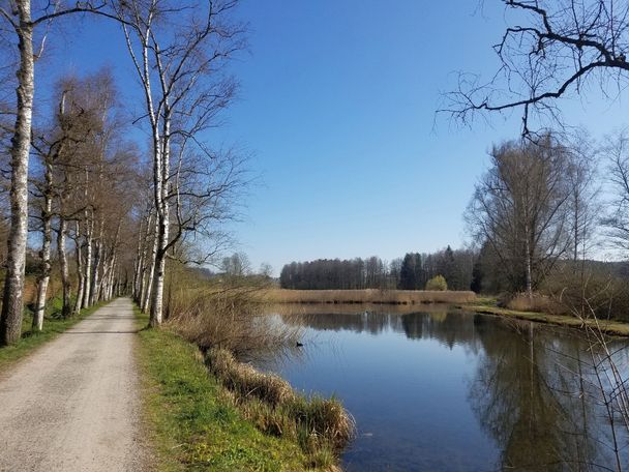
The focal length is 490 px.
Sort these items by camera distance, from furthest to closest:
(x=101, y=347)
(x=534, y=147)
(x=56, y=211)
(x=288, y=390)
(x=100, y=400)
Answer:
(x=56, y=211)
(x=101, y=347)
(x=288, y=390)
(x=100, y=400)
(x=534, y=147)

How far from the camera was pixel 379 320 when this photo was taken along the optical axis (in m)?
35.4

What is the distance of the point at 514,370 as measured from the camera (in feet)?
50.3

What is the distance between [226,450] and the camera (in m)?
5.48

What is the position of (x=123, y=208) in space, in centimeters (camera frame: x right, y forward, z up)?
(-1028, 2659, 148)

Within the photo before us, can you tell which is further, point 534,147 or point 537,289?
point 537,289

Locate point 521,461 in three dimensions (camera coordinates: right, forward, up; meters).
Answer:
(3.38, 8.05, -3.67)

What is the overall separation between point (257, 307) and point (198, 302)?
248 cm

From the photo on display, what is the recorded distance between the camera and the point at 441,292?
190ft

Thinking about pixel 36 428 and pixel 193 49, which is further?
pixel 193 49

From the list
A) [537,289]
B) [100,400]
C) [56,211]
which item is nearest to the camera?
[100,400]

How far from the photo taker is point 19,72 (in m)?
11.5

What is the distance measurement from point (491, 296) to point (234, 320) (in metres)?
45.1

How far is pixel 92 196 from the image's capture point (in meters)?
21.7

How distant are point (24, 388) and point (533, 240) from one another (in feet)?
118

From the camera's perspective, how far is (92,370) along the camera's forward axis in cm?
958

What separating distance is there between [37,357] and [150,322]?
643 cm

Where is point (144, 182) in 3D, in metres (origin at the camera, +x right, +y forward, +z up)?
(-8.66, 25.12, 2.71)

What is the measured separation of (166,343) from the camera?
1356 centimetres

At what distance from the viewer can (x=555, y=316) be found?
27625mm

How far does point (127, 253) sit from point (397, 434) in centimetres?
3933

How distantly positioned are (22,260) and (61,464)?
8.18 metres

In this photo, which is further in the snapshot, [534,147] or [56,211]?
[56,211]
